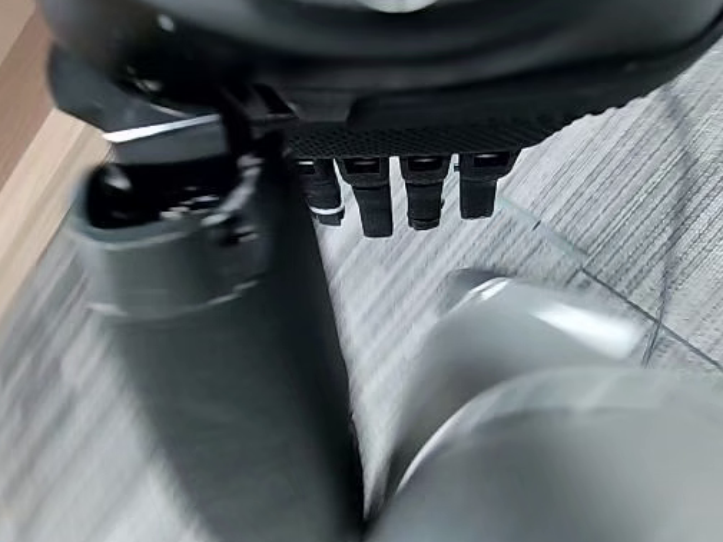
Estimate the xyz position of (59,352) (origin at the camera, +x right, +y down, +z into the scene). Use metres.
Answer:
(-0.604, 0.162, 0.886)

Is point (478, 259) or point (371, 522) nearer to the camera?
point (371, 522)

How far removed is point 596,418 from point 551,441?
0.015 m

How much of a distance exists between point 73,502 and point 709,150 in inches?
46.34

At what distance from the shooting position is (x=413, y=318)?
0.629m

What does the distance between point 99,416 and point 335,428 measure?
3.036ft

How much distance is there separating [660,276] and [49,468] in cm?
110.4

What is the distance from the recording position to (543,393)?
10.6cm

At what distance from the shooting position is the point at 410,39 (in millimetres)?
50

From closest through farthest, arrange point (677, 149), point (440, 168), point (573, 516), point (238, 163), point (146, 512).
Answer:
point (238, 163) < point (573, 516) < point (440, 168) < point (677, 149) < point (146, 512)

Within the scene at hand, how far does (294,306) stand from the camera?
0.070 meters

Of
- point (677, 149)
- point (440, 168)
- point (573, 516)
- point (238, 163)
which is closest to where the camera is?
point (238, 163)

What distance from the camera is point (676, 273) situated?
0.510m

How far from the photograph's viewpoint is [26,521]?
2.908 feet

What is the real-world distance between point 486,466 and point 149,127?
0.294 feet

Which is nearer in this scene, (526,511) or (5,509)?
(526,511)

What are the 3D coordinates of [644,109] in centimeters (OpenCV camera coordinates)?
(36.4, -20.8, 53.5)

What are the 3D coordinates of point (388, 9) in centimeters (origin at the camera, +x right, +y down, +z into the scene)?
(0.3, -3.0, 4.8)

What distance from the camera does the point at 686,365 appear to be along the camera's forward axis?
499mm

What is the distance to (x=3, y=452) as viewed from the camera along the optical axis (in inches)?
36.39

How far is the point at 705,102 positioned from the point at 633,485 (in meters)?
0.613

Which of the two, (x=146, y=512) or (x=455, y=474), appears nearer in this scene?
(x=455, y=474)

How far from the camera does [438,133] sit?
0.232ft
